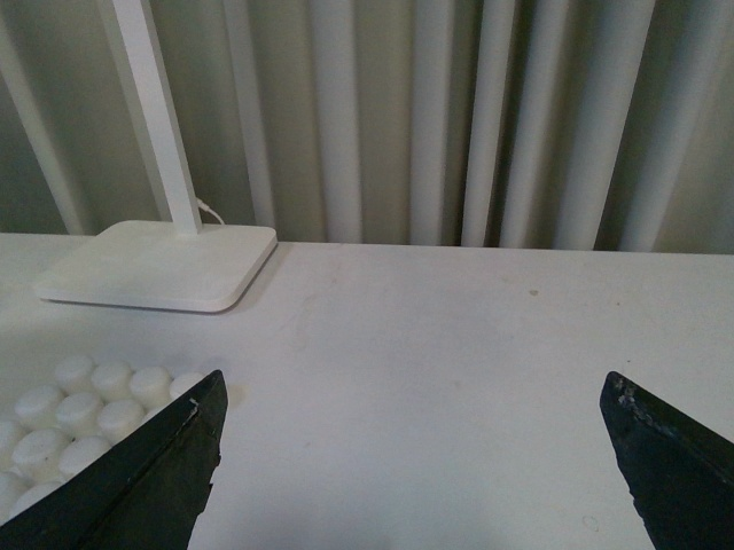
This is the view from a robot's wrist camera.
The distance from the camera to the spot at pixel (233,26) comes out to 0.463 m.
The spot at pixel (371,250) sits 0.528 m from the camera.
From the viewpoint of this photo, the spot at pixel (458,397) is 0.327 m away.
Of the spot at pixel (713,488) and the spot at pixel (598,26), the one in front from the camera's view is the spot at pixel (713,488).
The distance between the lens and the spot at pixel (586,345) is 0.375 m.
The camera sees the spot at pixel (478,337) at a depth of 0.387 m.
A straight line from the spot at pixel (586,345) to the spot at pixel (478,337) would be 0.088 m long.
